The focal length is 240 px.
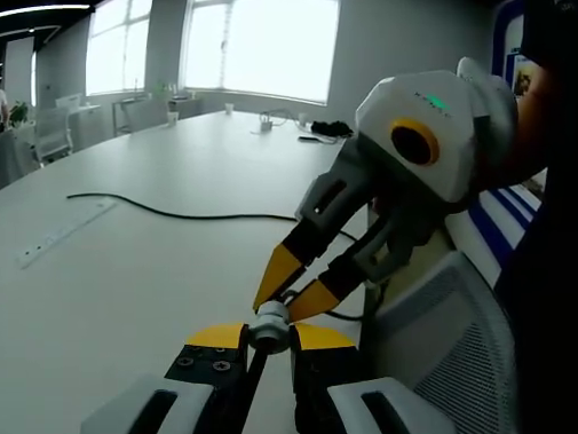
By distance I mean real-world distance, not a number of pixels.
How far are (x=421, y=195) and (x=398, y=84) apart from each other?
7.0cm

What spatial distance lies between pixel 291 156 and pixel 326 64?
1.656 m

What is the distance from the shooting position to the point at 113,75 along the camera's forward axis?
105.63 inches

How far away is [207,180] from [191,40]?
277.1 cm

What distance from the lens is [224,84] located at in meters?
2.421

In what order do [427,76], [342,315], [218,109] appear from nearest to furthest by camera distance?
[427,76], [342,315], [218,109]

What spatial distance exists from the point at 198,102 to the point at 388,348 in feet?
9.768

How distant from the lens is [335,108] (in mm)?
2136

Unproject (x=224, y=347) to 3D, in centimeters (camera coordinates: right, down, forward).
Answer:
(-2.4, 5.2, 8.3)

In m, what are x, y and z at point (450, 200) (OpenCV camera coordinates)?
(0.091, -0.009, 0.114)

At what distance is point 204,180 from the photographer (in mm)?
663

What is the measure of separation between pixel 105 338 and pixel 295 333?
287mm

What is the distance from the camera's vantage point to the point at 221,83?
7.924 feet

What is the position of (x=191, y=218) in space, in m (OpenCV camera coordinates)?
(-0.208, 0.003, 0.489)

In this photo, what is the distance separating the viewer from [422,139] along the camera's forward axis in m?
0.095

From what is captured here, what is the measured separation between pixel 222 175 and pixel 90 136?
11.110 ft

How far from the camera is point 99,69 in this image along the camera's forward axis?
269.2 cm

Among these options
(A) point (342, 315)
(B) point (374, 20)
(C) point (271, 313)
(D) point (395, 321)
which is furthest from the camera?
(B) point (374, 20)

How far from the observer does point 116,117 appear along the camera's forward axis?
2621mm

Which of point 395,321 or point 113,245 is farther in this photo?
point 113,245

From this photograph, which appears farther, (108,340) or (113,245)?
(113,245)

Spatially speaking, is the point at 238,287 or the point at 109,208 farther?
the point at 109,208

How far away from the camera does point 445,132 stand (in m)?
0.086
